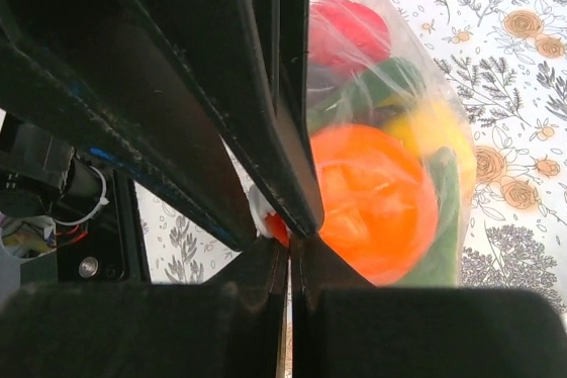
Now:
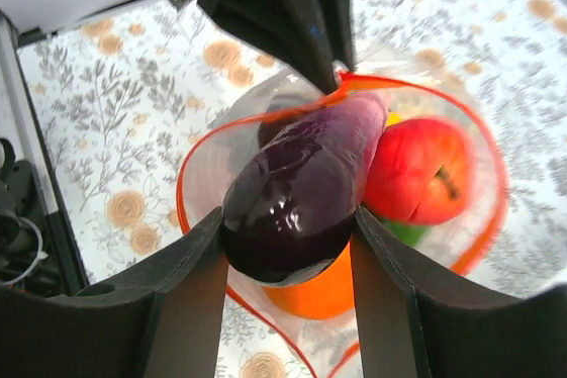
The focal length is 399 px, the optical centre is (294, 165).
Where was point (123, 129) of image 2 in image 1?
hidden
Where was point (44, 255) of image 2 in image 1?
[106, 201]
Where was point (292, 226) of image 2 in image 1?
moved
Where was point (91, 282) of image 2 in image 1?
[144, 231]
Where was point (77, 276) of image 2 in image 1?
[133, 225]
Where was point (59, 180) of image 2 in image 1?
hidden
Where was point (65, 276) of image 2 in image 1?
[122, 224]
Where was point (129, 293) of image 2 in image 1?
on the gripper
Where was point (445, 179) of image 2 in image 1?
moved
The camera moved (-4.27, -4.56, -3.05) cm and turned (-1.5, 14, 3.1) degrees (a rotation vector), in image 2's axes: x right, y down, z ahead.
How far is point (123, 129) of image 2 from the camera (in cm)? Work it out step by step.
Same point in image 1: hidden, so can't triangulate
Estimated depth ≈ 45.1 cm
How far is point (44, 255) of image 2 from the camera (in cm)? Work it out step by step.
Same point in image 1: (106, 201)
Lens distortion: small
Corrected for the turn = (106, 201) rotated by (1.5, -14, -3.1) degrees = (-28, 210)
Disparity in x = -28 - 44 = -72 px
Pixels from centre = -28 - 294 = -322 px
Depth = (focal length × move right - pixels from centre × move ahead) / disparity = (399 × (-4.27) - (-322) × (-3.05)) / (-72) = (-1703.73 - 982.1) / (-72) = -2685.83 / (-72) = 37.3 cm
